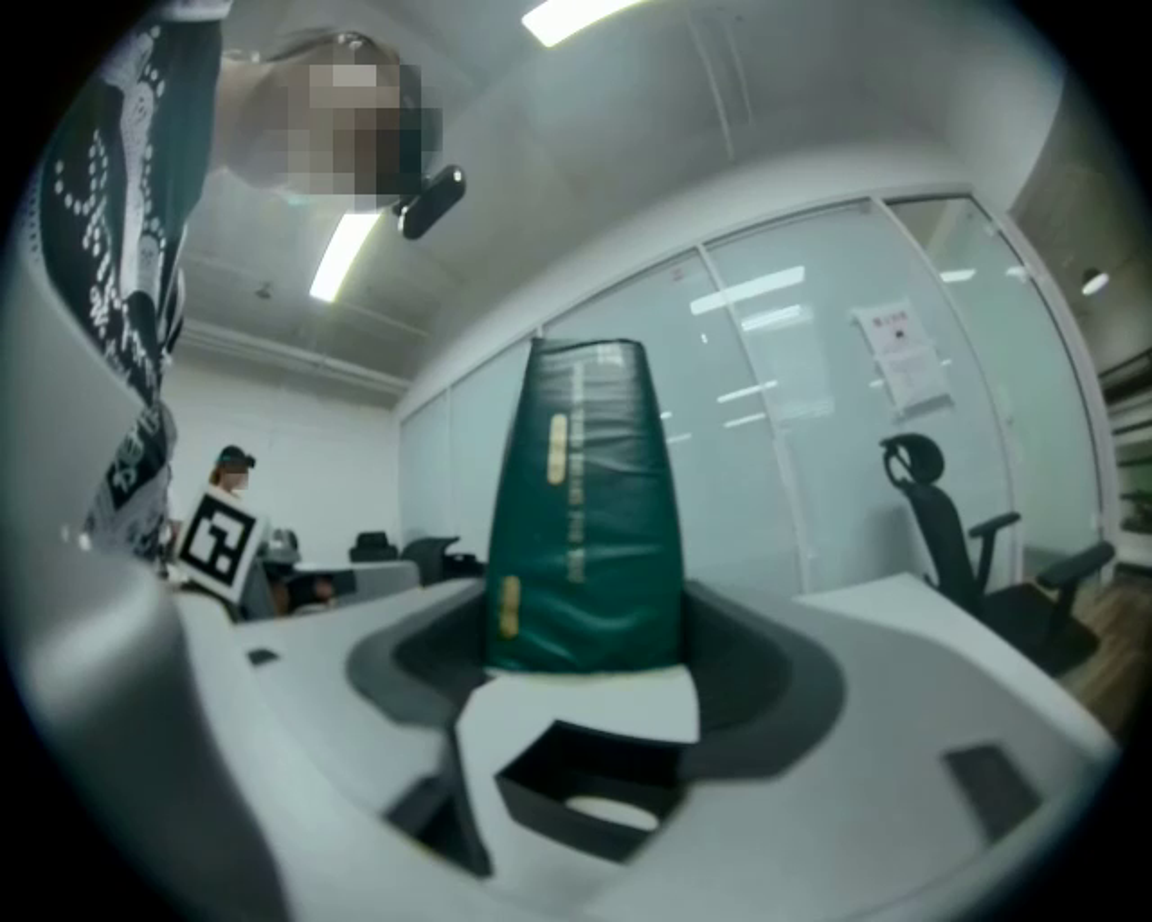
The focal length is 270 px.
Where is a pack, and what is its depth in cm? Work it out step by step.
Position in the image: (589, 514)
Endpoints: (495, 506), (675, 506)
Size in pixels = 675 - 495 = 180 px
Actual size ~ 6.5 cm
Depth = focal length * actual size / size in pixels = 270 * 6.5 / 180 = 9.8 cm
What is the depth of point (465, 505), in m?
1.932
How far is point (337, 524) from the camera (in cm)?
214.8
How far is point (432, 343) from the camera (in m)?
2.650
